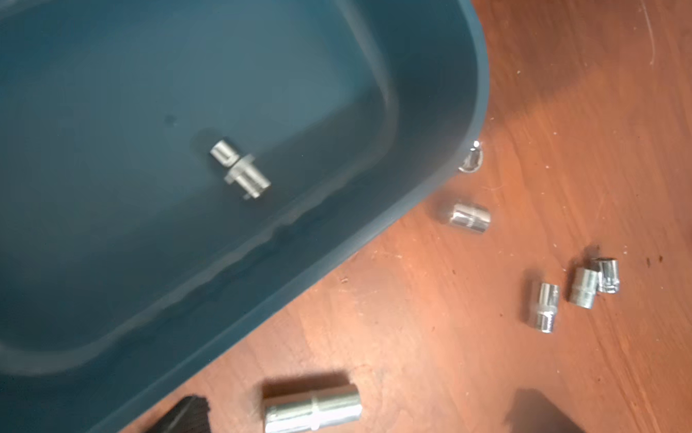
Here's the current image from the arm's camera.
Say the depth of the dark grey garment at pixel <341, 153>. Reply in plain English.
I'd need a view that shows the dark grey garment, and this one doesn't.
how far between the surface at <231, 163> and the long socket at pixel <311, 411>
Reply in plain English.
It comes to 12.0 cm.
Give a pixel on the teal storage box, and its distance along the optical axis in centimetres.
<439, 22>, 14.8 cm
